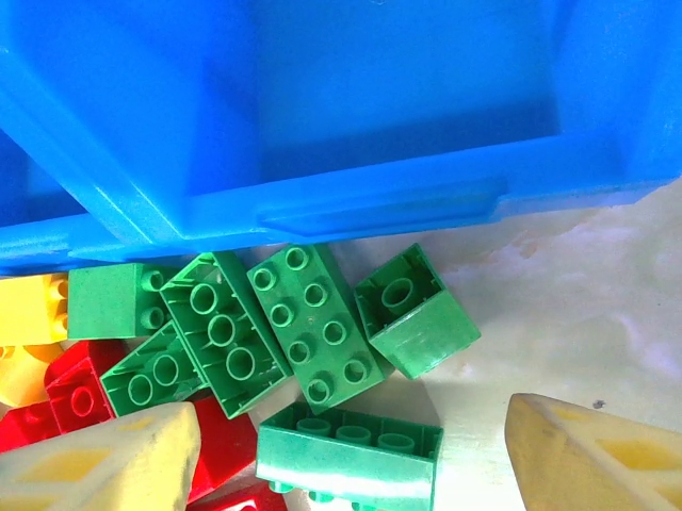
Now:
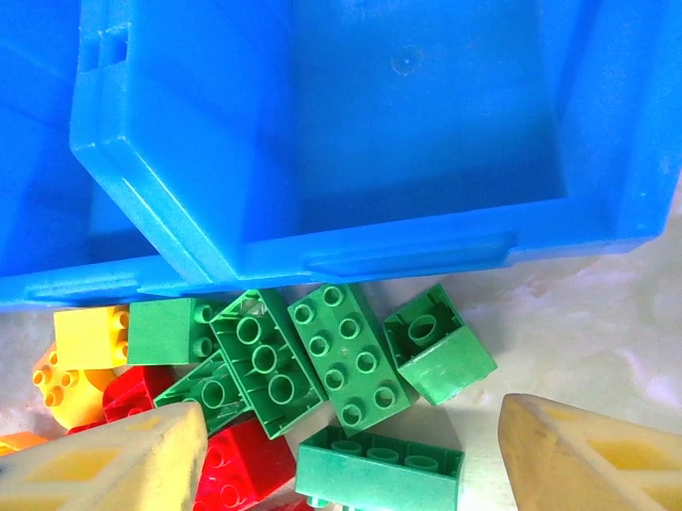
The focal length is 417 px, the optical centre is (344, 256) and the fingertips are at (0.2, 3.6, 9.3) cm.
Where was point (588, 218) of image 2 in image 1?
[592, 158]
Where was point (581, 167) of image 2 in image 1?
[578, 106]
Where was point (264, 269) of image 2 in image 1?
[214, 227]
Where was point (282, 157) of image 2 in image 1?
[237, 98]
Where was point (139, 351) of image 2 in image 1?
[79, 324]
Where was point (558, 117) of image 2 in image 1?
[554, 51]
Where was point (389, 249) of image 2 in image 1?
[356, 200]
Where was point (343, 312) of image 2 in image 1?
[309, 276]
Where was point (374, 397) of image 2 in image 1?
[344, 371]
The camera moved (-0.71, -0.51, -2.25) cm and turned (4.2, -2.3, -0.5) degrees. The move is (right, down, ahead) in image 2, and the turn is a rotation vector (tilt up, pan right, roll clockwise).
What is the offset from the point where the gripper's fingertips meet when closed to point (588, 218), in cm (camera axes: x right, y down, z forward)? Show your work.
In image 1: (592, 158)
Lens distortion: small
With the camera's turn undone = (592, 158) rotated by (-4.2, 2.3, 0.5) degrees = (612, 190)
Shift in y = 190 - 218 = -28 px
Pixels from centre = 190 - 256 = -66 px
Depth = (focal length * move down - pixels from centre * move ahead) / shift = (417 * (-0.51) - (-66) * (-2.25)) / (-28) = (-212.67 - 148.5) / (-28) = -361.17 / (-28) = 12.9 cm
Right of the camera ~ 7.7 cm
Down from the camera ~ -1.2 cm
Offset = (right, down, depth) - fingertips = (7.7, -1.2, 12.9) - (0.2, 3.6, 9.3) = (7.5, -4.8, 3.6) cm
Between the fingers? no
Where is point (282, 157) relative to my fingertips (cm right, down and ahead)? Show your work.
In image 1: (237, 98)
Lens distortion: small
With the camera's turn undone = (237, 98) rotated by (-4.2, 2.3, 0.5) degrees = (258, 133)
Shift in x = 258 - 282 = -24 px
Pixels from centre = 258 - 344 = -86 px
Depth = (focal length * move right - pixels from centre * move ahead) / shift = (417 * (-0.71) - (-86) * (-2.25)) / (-24) = (-296.07 - 193.5) / (-24) = -489.57 / (-24) = 20.4 cm
Right of the camera = (x - centre x) * depth / focal length = (282 - 344) * 20.4 / 417 = -3.0 cm
Down from the camera = (y - centre y) * depth / focal length = (157 - 256) * 20.4 / 417 = -4.8 cm
Offset = (right, down, depth) - fingertips = (-3.0, -4.8, 20.4) - (0.2, 3.6, 9.3) = (-3.2, -8.4, 11.1) cm
Between the fingers? no
